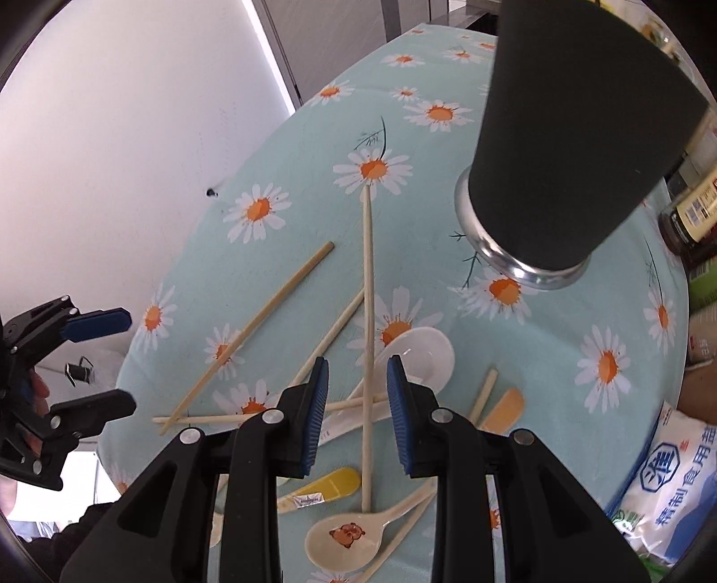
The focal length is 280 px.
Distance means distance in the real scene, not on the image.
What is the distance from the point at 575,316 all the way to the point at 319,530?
0.212 metres

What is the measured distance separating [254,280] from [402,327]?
0.354 ft

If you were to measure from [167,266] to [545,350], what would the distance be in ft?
5.285

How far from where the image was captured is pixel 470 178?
0.163m

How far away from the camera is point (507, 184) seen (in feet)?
0.389

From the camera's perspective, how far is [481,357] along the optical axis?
0.483 ft

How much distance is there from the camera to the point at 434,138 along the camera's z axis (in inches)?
8.19

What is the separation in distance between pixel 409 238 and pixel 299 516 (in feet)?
0.647

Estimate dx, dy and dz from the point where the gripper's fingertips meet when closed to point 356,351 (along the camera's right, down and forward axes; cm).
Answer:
(0.0, -0.5, 3.1)

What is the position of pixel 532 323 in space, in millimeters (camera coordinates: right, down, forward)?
(112, 16, 148)

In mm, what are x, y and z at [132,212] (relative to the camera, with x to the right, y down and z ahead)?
(-1033, -394, 916)

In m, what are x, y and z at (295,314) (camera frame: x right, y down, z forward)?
(-0.039, 0.010, 0.174)

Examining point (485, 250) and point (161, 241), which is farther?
point (161, 241)

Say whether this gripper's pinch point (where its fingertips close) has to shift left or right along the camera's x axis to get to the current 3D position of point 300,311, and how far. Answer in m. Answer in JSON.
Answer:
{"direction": "left", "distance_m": 0.036}

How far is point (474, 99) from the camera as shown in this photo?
0.224 m

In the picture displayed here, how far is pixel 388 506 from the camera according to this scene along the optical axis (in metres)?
0.126

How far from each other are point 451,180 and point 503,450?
7.43 inches

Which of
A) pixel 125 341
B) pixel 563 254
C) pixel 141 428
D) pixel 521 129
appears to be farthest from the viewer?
pixel 125 341

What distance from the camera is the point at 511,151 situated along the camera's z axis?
102 millimetres

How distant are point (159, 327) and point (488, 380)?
0.249 meters

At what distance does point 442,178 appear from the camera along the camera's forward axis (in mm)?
192

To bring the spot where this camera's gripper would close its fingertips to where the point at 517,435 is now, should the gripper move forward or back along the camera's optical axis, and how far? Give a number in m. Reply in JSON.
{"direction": "back", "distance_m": 0.066}

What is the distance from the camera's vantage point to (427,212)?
0.603 feet

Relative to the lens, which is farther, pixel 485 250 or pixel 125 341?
pixel 125 341

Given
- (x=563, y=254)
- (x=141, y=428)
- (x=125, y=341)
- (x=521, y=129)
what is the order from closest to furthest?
1. (x=521, y=129)
2. (x=563, y=254)
3. (x=141, y=428)
4. (x=125, y=341)

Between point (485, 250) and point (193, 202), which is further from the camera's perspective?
point (193, 202)

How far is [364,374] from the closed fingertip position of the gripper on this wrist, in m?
0.017
